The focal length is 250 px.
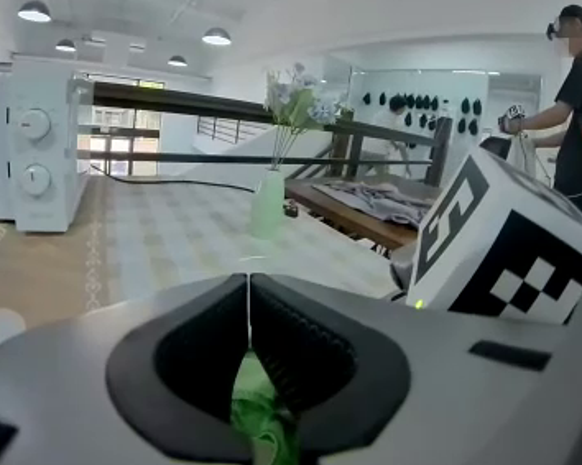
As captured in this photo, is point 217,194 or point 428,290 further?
point 217,194

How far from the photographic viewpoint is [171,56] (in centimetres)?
425.1

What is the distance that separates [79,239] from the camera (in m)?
0.307

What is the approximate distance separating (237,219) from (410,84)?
468.1 centimetres

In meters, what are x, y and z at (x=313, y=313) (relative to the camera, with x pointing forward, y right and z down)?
(0.086, 0.008, 0.027)

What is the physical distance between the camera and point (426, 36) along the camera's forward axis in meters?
2.049

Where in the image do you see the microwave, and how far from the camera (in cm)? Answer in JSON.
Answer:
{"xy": [36, 170], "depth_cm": 21.6}

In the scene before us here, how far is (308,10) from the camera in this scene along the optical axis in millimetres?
2830

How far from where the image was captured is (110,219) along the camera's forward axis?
0.383 m

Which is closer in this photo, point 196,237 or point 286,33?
point 196,237

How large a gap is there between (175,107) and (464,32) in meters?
2.886

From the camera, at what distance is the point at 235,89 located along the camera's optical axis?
179.40 inches

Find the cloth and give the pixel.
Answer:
(263, 423)

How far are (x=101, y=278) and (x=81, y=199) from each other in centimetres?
27.1

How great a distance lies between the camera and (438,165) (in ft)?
7.940

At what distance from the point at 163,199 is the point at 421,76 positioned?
473.7 cm

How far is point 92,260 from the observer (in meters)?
0.282

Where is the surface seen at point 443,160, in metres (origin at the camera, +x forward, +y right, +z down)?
(2.398, 1.605, -0.659)

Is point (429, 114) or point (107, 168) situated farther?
point (429, 114)

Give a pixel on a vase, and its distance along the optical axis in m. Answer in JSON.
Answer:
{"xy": [268, 206], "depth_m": 0.430}
